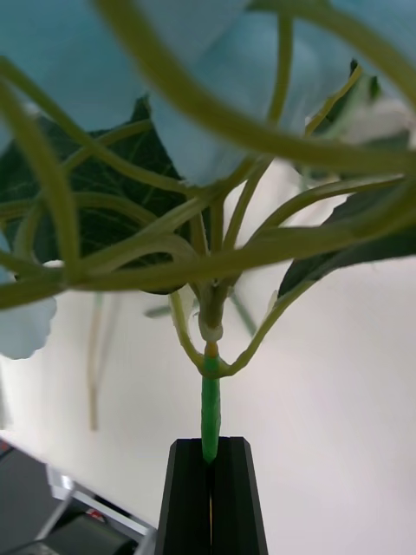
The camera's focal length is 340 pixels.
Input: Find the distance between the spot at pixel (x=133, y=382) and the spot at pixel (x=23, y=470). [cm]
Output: 181.6cm
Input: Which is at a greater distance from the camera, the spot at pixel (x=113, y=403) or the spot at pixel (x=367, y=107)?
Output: The spot at pixel (x=113, y=403)
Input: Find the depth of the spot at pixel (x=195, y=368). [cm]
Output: 28.8cm
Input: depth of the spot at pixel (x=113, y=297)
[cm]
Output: 31.7cm
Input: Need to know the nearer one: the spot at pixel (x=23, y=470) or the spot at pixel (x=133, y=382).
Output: The spot at pixel (x=133, y=382)
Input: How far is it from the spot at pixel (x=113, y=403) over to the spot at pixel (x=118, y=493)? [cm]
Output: 9.9cm
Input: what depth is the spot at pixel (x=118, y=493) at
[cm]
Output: 34.5cm
